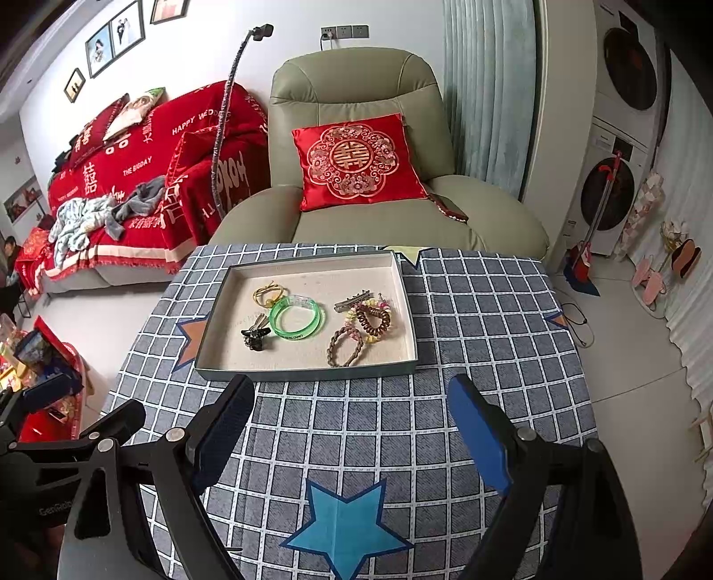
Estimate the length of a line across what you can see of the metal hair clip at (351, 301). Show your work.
Actual size ≈ 6.4 cm
Endpoints: (334, 310), (372, 292)
Size in the image = √((372 - 334)² + (310 - 292)²) = 42 px
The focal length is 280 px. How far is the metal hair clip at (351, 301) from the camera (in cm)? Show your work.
Depth = focal length × actual size / size in the image = 280 × 6.4 / 42 = 42.7 cm
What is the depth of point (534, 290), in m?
0.406
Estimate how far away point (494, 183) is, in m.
0.871
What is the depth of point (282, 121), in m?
0.922
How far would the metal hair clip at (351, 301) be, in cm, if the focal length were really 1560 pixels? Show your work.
Depth = focal length × actual size / size in the image = 1560 × 6.4 / 42 = 237.7 cm
